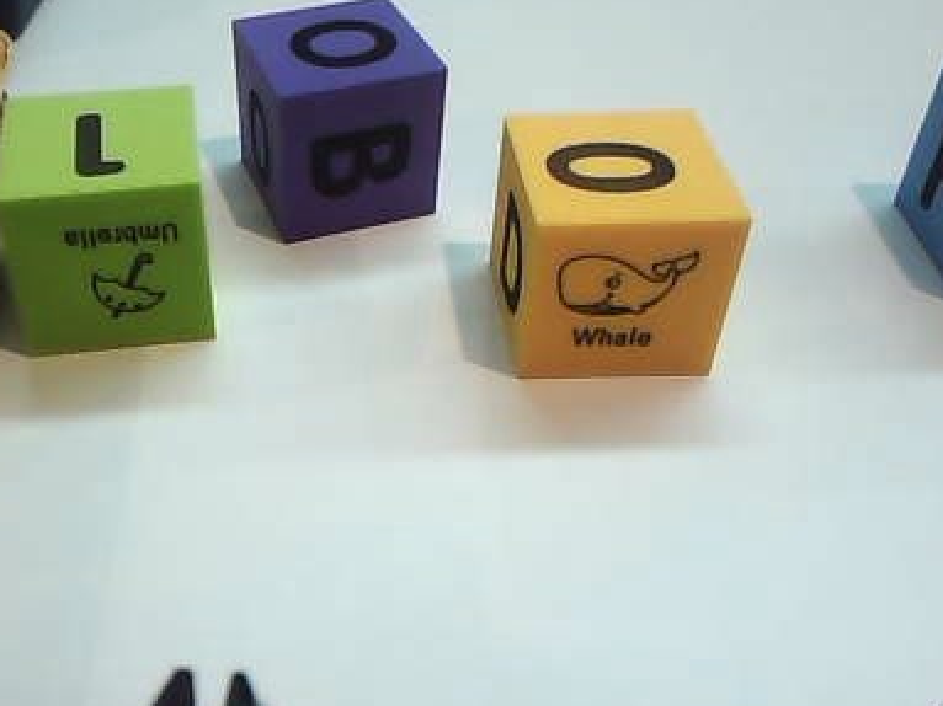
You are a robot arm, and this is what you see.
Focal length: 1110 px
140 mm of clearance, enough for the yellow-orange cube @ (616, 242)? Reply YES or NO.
YES.
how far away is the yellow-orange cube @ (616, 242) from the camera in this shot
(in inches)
10.3
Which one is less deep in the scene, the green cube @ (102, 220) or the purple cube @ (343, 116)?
green cube
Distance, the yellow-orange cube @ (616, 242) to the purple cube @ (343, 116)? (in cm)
9.2
